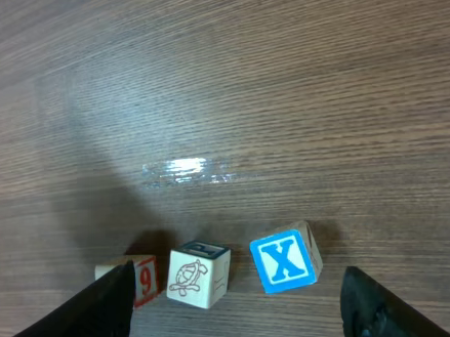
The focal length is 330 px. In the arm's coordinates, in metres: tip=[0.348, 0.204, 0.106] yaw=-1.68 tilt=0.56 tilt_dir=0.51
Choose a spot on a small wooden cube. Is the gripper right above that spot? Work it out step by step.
Small wooden cube: at (285, 250)
Spot straight below the gripper: (294, 230)
Offset right in the picture ≈ -0.005 m
Offset up in the picture ≈ -0.011 m
Picture right, in the arm's axes = (cos(yaw), sin(yaw)) = (cos(-1.68), sin(-1.68)) = (-0.109, -0.994)
Picture up, in the arm's axes = (-sin(yaw), cos(yaw)) = (0.994, -0.109)
Move = offset right × picture right + offset up × picture up = -0.005 × (-0.109, -0.994) + (-0.011) × (0.994, -0.109) = (-0.010, 0.006) m
New position = tip + move = (0.348, 0.204) + (-0.010, 0.006) = (0.338, 0.210) m
Length of the move = √((-0.010)² + 0.006²) = 0.012 m
Lined up (within 0.02 m)? 0.012 < 0.02, so yes
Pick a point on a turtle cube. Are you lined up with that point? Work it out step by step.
Turtle cube: at (198, 272)
Spot straight below the gripper: (294, 230)
Offset right in the picture ≈ -0.057 m
Offset up in the picture ≈ -0.028 m
Picture right, in the arm's axes = (cos(yaw), sin(yaw)) = (cos(-1.68), sin(-1.68)) = (-0.109, -0.994)
Picture up, in the arm's axes = (-sin(yaw), cos(yaw)) = (0.994, -0.109)
Move = offset right × picture right + offset up × picture up = -0.057 × (-0.109, -0.994) + (-0.028) × (0.994, -0.109) = (-0.022, 0.060) m
New position = tip + move = (0.348, 0.204) + (-0.022, 0.060) = (0.326, 0.264) m
Length of the move = √((-0.022)² + 0.060²) = 0.064 m
Lined up (within 0.02 m)? 0.064 ≥ 0.02, so no
